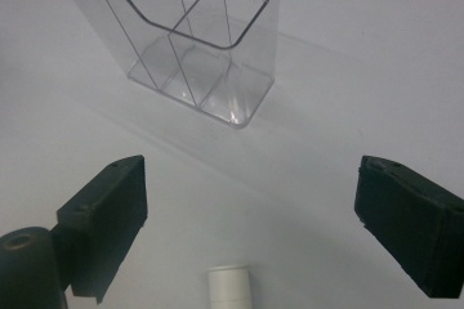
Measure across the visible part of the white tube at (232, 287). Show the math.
Actual size ≈ 2.3 cm
Opposite edges: (209, 287), (249, 287)
Size in pixels = 249 - 209 = 40 px
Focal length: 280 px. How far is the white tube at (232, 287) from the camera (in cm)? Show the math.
Distance from the camera = focal length * actual size / size in pixels = 280 * 2.3 / 40 = 16.1 cm
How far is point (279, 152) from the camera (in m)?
0.209
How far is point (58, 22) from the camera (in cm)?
30.3
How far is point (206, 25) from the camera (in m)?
0.271
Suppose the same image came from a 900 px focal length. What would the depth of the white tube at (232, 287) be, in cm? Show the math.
Distance from the camera = focal length * actual size / size in pixels = 900 * 2.3 / 40 = 51.8 cm
